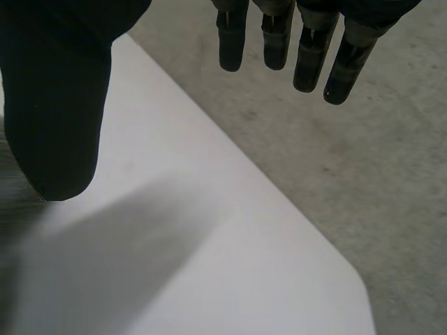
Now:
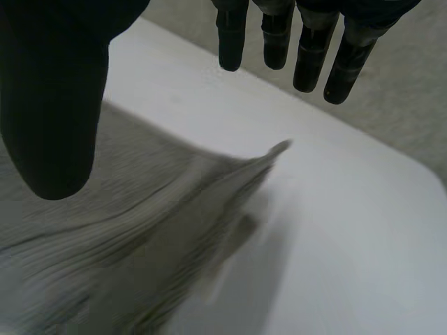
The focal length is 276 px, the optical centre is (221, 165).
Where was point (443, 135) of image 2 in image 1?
[379, 249]
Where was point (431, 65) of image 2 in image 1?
[386, 184]
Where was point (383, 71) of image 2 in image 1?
[344, 174]
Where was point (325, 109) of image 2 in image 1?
[283, 190]
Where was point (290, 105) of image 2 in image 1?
[251, 178]
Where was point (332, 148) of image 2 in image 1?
[281, 241]
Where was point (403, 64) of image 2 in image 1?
[363, 175]
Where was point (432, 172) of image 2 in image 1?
[361, 278]
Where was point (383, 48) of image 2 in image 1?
[350, 154]
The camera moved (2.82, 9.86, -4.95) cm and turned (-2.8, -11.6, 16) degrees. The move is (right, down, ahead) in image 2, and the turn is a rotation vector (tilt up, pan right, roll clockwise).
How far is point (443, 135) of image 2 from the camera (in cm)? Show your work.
In image 1: (379, 249)
Lens distortion: small
Without the rotation = (379, 249) rotated by (2.8, 11.6, -16) degrees = (480, 185)
Shift in y = 185 - 135 = 50 px
Pixels from centre = 185 - 165 = 20 px
Depth = (focal length * move down - pixels from centre * move ahead) / shift = (276 * 9.86 - 20 * (-4.95)) / 50 = (2721.36 - (-99)) / 50 = 2820.36 / 50 = 56.4 cm
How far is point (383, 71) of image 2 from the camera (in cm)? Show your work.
In image 1: (344, 174)
Lens distortion: small
Without the rotation = (344, 174) rotated by (2.8, 11.6, -16) degrees = (414, 114)
Shift in y = 114 - 71 = 43 px
Pixels from centre = 114 - 165 = -51 px
Depth = (focal length * move down - pixels from centre * move ahead) / shift = (276 * 9.86 - (-51) * (-4.95)) / 43 = (2721.36 - 252.45) / 43 = 2468.91 / 43 = 57.4 cm
